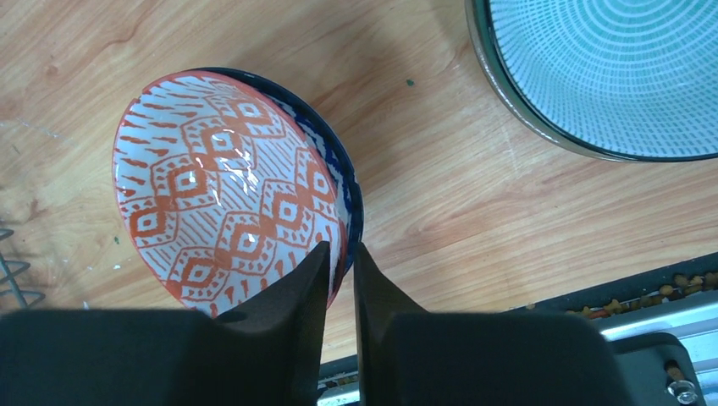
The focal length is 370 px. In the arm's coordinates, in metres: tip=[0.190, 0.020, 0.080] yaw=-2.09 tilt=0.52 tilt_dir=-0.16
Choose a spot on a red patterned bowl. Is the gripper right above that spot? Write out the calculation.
Red patterned bowl: at (230, 205)
Spot straight below the gripper: (368, 191)
Offset right in the picture ≈ -0.061 m
Offset up in the picture ≈ 0.004 m
Picture right, in the arm's axes = (cos(yaw), sin(yaw)) = (cos(-2.09), sin(-2.09)) = (-0.496, -0.868)
Picture up, in the arm's axes = (-sin(yaw), cos(yaw)) = (0.868, -0.496)
Move = offset right × picture right + offset up × picture up = -0.061 × (-0.496, -0.868) + 0.004 × (0.868, -0.496) = (0.034, 0.051) m
Goal = tip + move = (0.190, 0.020) + (0.034, 0.051) = (0.224, 0.071) m
Distance to move = √(0.034² + 0.051²) = 0.061 m
Lined up (within 0.02 m)? 0.061 ≥ 0.02, so no
